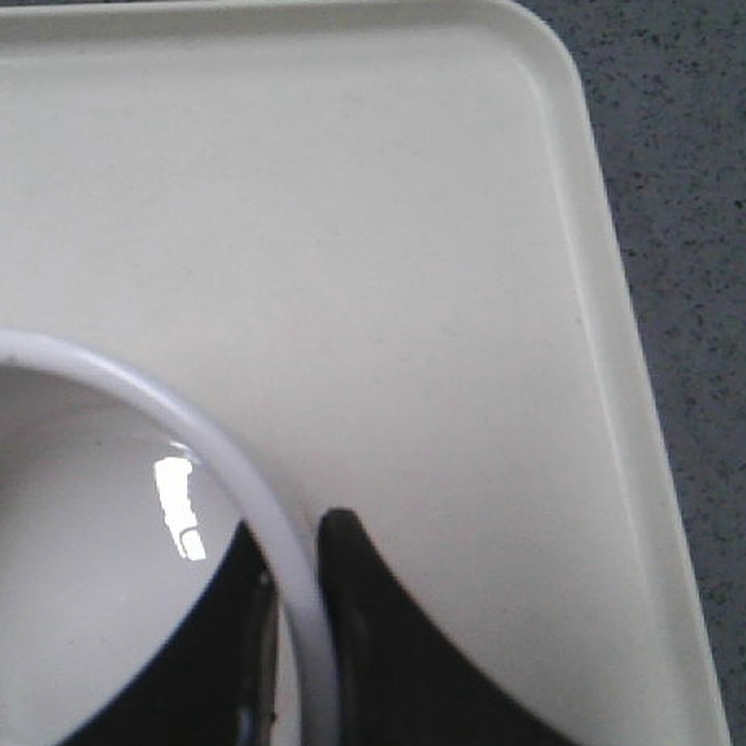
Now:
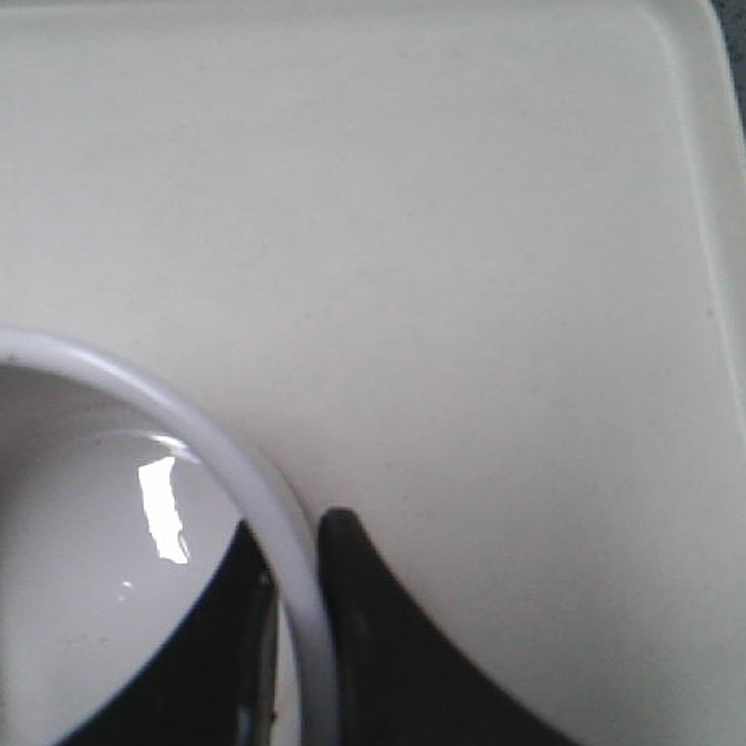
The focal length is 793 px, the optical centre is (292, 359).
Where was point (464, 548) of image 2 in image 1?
[370, 532]
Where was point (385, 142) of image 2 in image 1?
[294, 177]
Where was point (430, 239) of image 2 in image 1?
[335, 262]
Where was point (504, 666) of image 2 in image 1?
hidden
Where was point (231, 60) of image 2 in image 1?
[155, 106]
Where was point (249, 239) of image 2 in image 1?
[174, 264]
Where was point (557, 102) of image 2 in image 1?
[444, 140]
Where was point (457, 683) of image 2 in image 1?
on the gripper
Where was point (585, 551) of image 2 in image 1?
[475, 531]
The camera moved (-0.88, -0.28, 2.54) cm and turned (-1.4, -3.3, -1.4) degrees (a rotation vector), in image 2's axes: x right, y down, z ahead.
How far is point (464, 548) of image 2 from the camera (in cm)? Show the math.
Match in image 1: (370, 532)
Lens distortion: small
Without the rotation = (370, 532) rotated by (1.4, 3.3, 1.4) degrees = (412, 515)
Shift in x = 412 − 464 = -52 px
Pixels from centre = 412 − 292 = 120 px
Depth = (focal length × move right − pixels from centre × move ahead) ÷ shift = (793 × (-0.88) − 120 × 2.54) ÷ (-52) = (-697.84 − 304.8) ÷ (-52) = -1002.64 ÷ (-52) = 19.3 cm
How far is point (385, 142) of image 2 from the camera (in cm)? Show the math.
Match in image 1: (294, 177)
Lens distortion: small
Without the rotation = (294, 177) rotated by (1.4, 3.3, 1.4) degrees = (345, 157)
Shift in x = 345 − 385 = -40 px
Pixels from centre = 345 − 292 = 53 px
Depth = (focal length × move right − pixels from centre × move ahead) ÷ shift = (793 × (-0.88) − 53 × 2.54) ÷ (-40) = (-697.84 − 134.62) ÷ (-40) = -832.46 ÷ (-40) = 20.8 cm
